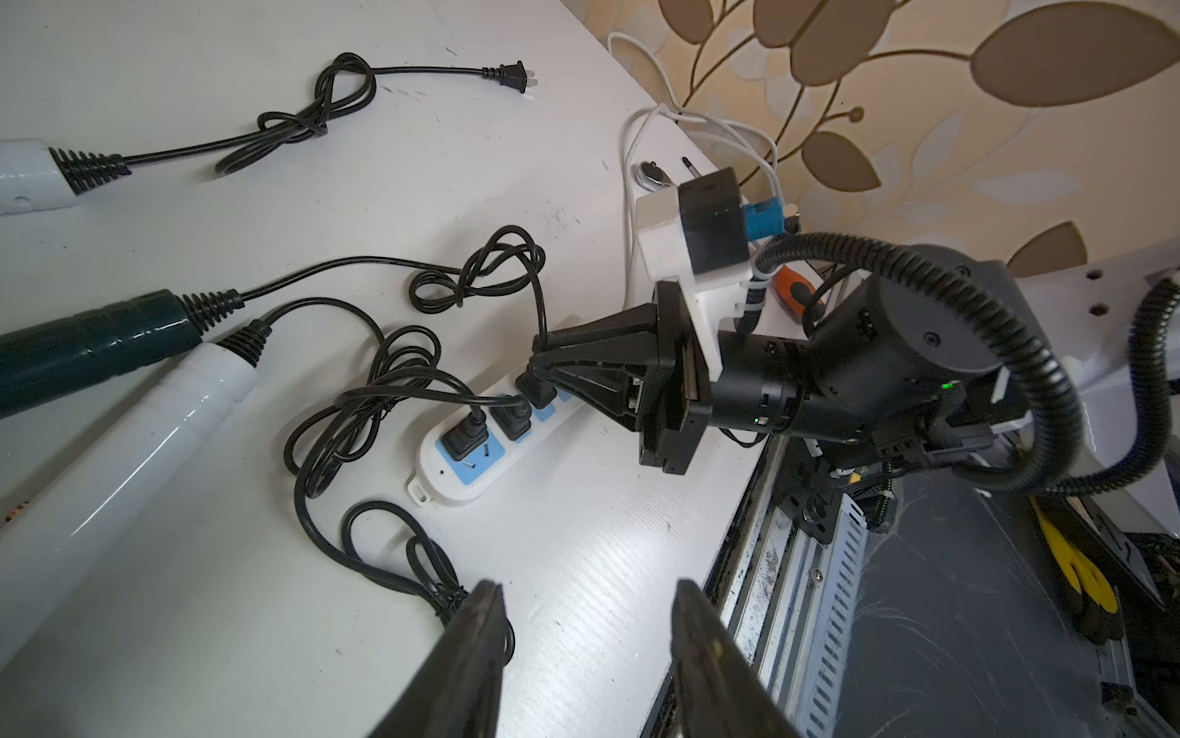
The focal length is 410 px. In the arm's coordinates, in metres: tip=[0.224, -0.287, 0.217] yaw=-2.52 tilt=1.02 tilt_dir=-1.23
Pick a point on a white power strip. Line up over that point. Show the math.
White power strip: pixel (448, 480)
Going straight down, the gripper lands at: (455, 603)
Offset right in the picture ≈ -0.017 m
Offset up in the picture ≈ 0.066 m
Picture right, in the arm's axes = (cos(yaw), sin(yaw)) = (cos(-2.52), sin(-2.52)) = (-0.813, -0.582)
Picture up, in the arm's axes = (-sin(yaw), cos(yaw)) = (0.582, -0.813)
Move = offset right * picture right + offset up * picture up = -0.017 * (-0.813, -0.582) + 0.066 * (0.582, -0.813) = (0.052, -0.044) m
Target = tip + move = (0.224, -0.287) + (0.052, -0.044) = (0.276, -0.331) m
Length of the move = sqrt(0.052^2 + (-0.044)^2) = 0.068 m
Already lined up (within 0.02 m)? 0.068 >= 0.02, so no
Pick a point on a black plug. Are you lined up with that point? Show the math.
Black plug: pixel (464, 436)
Going straight down, the gripper lands at: (455, 603)
Offset right in the picture ≈ -0.011 m (as if seen from straight overhead; perspective puts the point's pixel right of the landing spot)
Offset up in the picture ≈ 0.091 m
Picture right, in the arm's axes = (cos(yaw), sin(yaw)) = (cos(-2.52), sin(-2.52)) = (-0.813, -0.582)
Picture up, in the arm's axes = (-sin(yaw), cos(yaw)) = (0.582, -0.813)
Move = offset right * picture right + offset up * picture up = -0.011 * (-0.813, -0.582) + 0.091 * (0.582, -0.813) = (0.062, -0.068) m
Target = tip + move = (0.224, -0.287) + (0.062, -0.068) = (0.286, -0.355) m
Length of the move = sqrt(0.062^2 + (-0.068)^2) = 0.092 m
Lined up (within 0.02 m)? 0.092 >= 0.02, so no
